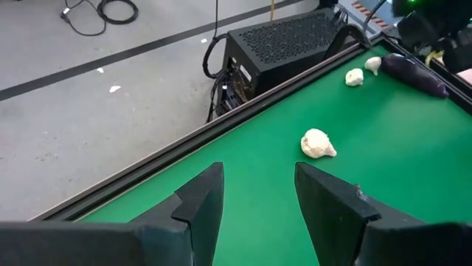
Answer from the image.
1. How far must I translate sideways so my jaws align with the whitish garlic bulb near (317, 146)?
The side offset from the fingertips to the whitish garlic bulb near (317, 146) works out to 4.4 in to the right.
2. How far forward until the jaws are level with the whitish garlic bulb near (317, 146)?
In the pointing direction, the distance still to close between the jaws and the whitish garlic bulb near (317, 146) is 9.6 in.
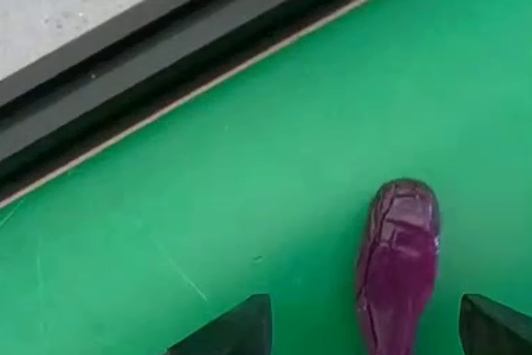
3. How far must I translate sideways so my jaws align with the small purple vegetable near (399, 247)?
The side offset from the fingertips to the small purple vegetable works out to 0.3 in to the right.
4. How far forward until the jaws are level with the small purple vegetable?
In the pointing direction, the distance still to close between the jaws and the small purple vegetable is 0.3 in.
